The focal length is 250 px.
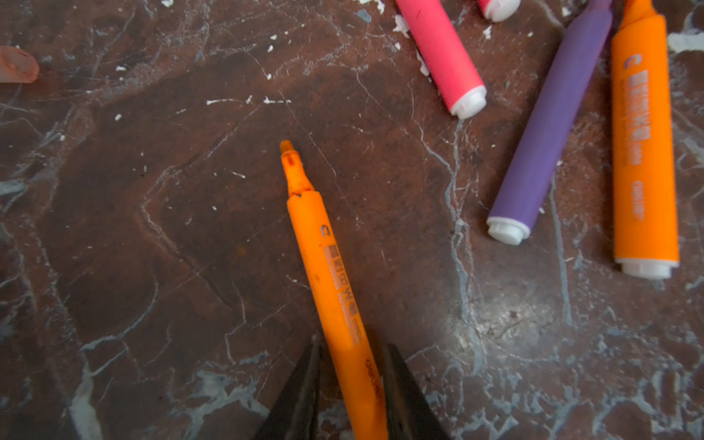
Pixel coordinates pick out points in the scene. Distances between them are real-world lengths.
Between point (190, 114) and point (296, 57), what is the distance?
60 mm

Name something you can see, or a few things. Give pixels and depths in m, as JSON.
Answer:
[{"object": "uncapped orange pen", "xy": [331, 274], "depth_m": 0.097}, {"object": "purple pen", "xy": [552, 133], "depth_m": 0.098}]

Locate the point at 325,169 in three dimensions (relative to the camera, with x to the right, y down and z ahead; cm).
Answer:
(-1.2, -2.1, 11.5)

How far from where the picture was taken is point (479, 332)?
0.334ft

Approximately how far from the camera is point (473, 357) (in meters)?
0.101

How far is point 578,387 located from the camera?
0.317 ft

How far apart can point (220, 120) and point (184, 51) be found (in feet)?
0.141

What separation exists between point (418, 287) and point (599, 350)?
0.073 meters

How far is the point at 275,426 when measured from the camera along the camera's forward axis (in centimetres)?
6.0

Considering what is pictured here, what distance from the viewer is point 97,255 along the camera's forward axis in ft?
0.385

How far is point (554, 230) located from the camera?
105 mm

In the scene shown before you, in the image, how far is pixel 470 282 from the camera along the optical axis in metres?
0.105

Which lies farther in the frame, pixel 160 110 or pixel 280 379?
pixel 160 110

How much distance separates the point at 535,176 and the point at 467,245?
36 millimetres

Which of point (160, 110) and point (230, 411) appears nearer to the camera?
point (230, 411)

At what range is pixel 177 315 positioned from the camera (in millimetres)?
111

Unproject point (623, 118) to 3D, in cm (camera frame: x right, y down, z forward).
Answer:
(11.3, -3.9, 10.2)

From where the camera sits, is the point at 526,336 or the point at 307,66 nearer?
the point at 526,336
